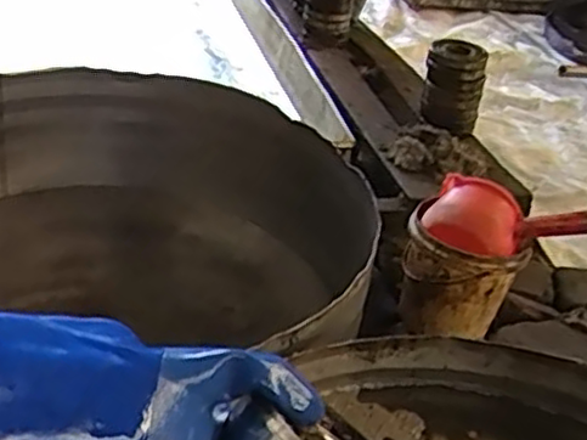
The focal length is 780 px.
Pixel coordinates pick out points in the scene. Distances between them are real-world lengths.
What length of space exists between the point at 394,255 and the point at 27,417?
104.5cm

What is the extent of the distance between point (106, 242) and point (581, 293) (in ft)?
2.73

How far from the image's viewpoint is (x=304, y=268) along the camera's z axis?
1046 mm

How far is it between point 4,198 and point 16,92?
0.16 meters

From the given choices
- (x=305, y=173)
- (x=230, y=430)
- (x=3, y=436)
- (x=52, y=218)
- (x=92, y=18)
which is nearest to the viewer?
(x=3, y=436)

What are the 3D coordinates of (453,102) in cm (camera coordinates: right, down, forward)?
(33.3, -24.4, 163.1)

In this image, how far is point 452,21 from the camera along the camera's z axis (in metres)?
2.60

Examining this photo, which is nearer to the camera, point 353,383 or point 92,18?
point 353,383

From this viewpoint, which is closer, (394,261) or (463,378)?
(463,378)

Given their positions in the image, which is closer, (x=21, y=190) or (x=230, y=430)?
(x=230, y=430)

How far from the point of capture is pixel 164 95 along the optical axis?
108.0 centimetres

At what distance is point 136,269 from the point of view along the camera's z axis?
1.09 metres

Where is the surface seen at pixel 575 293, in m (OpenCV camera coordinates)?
(0.498, 0.130, 1.395)

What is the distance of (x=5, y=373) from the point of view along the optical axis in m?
0.36

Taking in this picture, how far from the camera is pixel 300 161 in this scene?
101.3 centimetres

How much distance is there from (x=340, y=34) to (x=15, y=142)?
1.03 metres

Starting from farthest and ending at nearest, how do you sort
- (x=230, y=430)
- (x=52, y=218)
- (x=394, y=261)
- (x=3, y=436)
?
(x=394, y=261)
(x=52, y=218)
(x=230, y=430)
(x=3, y=436)

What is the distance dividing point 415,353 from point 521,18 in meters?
2.21

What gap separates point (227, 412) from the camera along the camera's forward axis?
45.4 centimetres

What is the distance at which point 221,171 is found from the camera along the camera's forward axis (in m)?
1.11

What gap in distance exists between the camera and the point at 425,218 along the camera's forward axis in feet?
3.84

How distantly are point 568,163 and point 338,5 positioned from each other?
26.53 inches

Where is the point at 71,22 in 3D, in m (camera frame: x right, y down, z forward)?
(-0.597, -0.531, 2.064)
